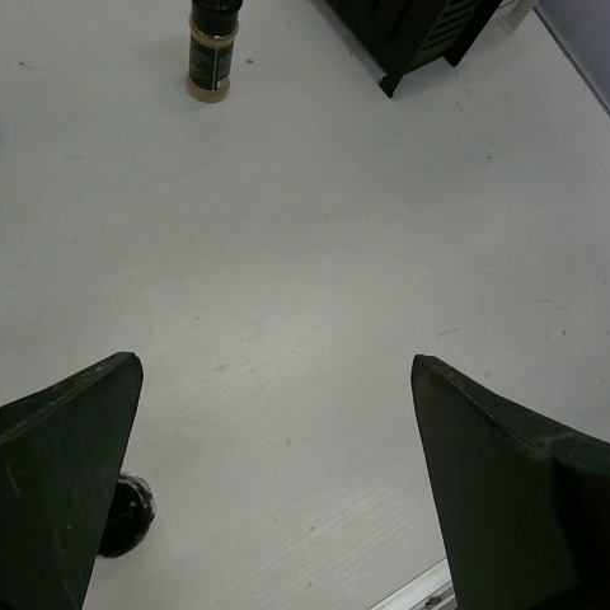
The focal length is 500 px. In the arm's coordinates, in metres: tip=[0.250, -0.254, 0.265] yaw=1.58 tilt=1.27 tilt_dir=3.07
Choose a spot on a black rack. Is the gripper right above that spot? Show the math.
Black rack: at (407, 34)
Where the gripper would land: (203, 450)
Offset right in the picture ≈ 0.155 m
Offset up in the picture ≈ 0.371 m
Picture right, in the arm's axes = (cos(yaw), sin(yaw)) = (cos(1.58), sin(1.58)) = (-0.009, 1.000)
Picture up, in the arm's axes = (-sin(yaw), cos(yaw)) = (-1.000, -0.009)
Move = offset right · picture right + offset up · picture up = 0.155 · (-0.009, 1.000) + 0.371 · (-1.000, -0.009) = (-0.372, 0.152) m
Goal = tip + move = (0.250, -0.254) + (-0.372, 0.152) = (-0.122, -0.102) m
Distance to move = √((-0.372)² + 0.152²) = 0.402 m
Lined up (within 0.02 m)? 0.402 ≥ 0.02, so no
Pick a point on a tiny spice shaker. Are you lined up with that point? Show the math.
Tiny spice shaker: at (206, 73)
Where the gripper would land: (203, 450)
Offset right in the picture ≈ -0.024 m
Offset up in the picture ≈ 0.313 m
Picture right, in the arm's axes = (cos(yaw), sin(yaw)) = (cos(1.58), sin(1.58)) = (-0.009, 1.000)
Picture up, in the arm's axes = (-sin(yaw), cos(yaw)) = (-1.000, -0.009)
Move = offset right · picture right + offset up · picture up = -0.024 · (-0.009, 1.000) + 0.313 · (-1.000, -0.009) = (-0.313, -0.027) m
Goal = tip + move = (0.250, -0.254) + (-0.313, -0.027) = (-0.063, -0.281) m
Distance to move = √((-0.313)² + (-0.027)²) = 0.314 m
Lined up (within 0.02 m)? 0.314 ≥ 0.02, so no
